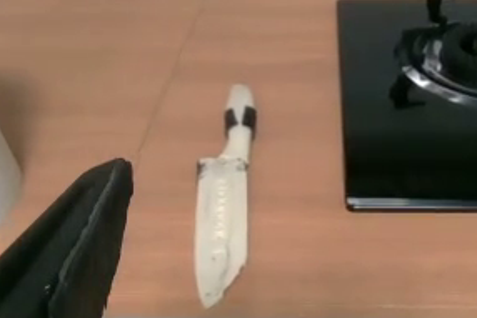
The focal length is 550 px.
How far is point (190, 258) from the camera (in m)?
0.385
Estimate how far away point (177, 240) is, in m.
0.399
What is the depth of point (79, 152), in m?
0.478
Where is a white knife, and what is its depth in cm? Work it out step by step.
Position in the image: (222, 170)
Edges: (196, 194), (246, 198)
Apparent span = √((246 − 196)² + (198 − 194)²) = 50 px
Real span ≈ 3.9 cm
Depth = focal length × real span ÷ apparent span = 550 × 3.9 ÷ 50 = 42.9 cm
